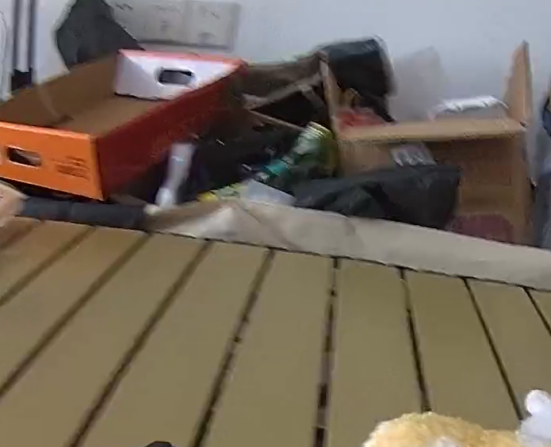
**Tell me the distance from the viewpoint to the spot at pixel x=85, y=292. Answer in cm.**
43.1cm

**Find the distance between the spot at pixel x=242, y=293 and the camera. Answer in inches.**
18.0in

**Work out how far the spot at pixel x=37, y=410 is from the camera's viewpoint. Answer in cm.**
29.1cm

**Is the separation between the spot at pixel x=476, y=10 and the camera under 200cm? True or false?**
true

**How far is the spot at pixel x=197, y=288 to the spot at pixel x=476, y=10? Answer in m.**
0.799m

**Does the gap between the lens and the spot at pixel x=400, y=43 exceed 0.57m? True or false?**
true

